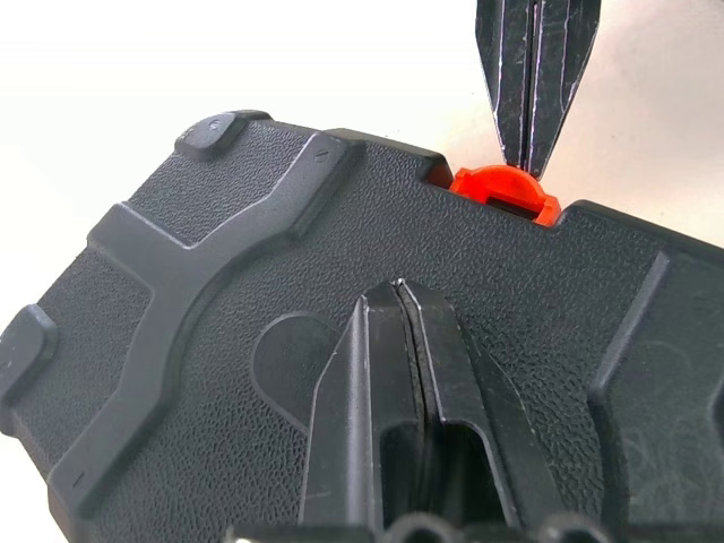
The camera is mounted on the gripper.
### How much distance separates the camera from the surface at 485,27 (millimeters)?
About 121 millimeters.

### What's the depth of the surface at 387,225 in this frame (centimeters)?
The surface at 387,225 sits about 11.2 centimeters away.

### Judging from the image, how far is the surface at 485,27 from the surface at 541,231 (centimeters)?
6.1 centimeters or so.

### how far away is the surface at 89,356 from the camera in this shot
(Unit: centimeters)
12.0 centimeters, roughly.

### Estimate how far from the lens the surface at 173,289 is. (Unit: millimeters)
Estimated at 119 millimeters.

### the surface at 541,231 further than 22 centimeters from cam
No

